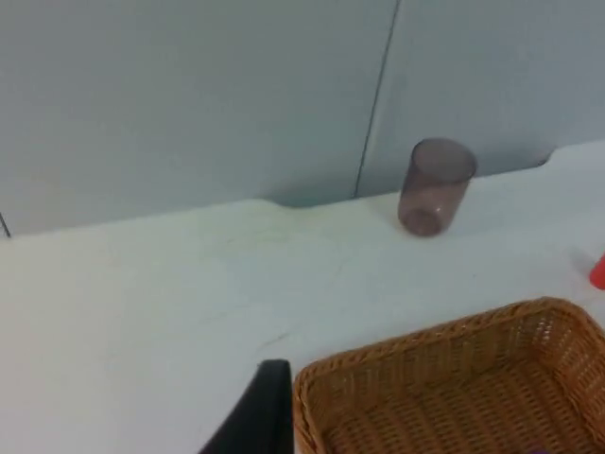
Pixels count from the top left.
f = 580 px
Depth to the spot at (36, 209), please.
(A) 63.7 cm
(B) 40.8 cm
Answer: (A) 63.7 cm
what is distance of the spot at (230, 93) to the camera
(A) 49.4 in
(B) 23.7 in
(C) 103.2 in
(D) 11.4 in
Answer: (B) 23.7 in
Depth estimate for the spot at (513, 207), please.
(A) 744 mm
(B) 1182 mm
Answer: (A) 744 mm
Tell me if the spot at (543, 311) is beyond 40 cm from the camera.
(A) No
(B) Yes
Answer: (B) Yes
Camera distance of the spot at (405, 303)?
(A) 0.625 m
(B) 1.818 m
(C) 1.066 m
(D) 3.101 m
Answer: (A) 0.625 m
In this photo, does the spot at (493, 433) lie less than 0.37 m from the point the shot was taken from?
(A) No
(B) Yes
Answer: (A) No
